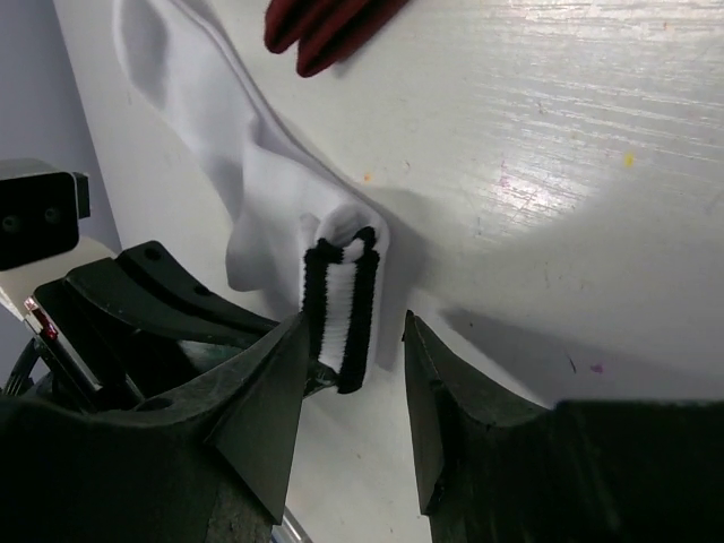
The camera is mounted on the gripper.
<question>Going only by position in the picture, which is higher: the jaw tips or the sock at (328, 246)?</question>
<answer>the sock at (328, 246)</answer>
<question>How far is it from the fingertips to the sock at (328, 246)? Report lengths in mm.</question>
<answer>28 millimetres</answer>
